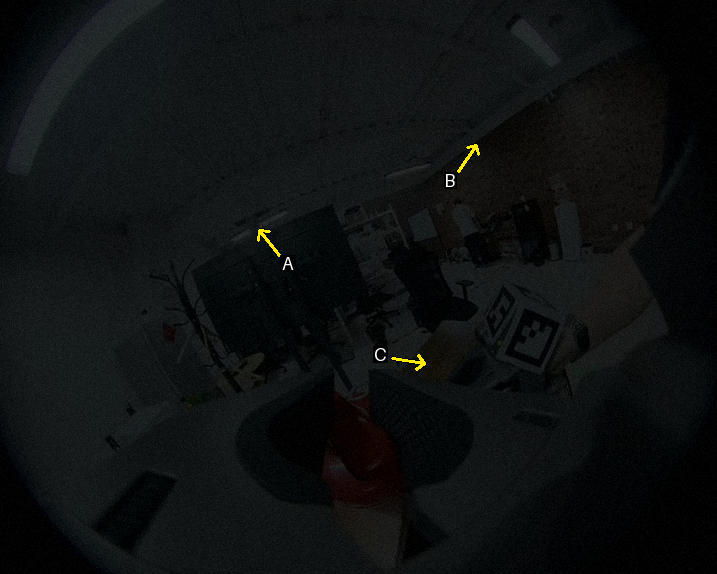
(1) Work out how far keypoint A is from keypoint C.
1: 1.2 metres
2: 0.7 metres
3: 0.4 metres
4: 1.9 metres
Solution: 1: 1.2 metres
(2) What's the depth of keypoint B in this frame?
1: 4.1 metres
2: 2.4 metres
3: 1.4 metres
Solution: 2: 2.4 metres
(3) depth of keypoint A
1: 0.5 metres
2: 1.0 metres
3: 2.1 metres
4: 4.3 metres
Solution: 2: 1.0 metres
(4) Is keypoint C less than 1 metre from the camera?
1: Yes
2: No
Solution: 1: Yes
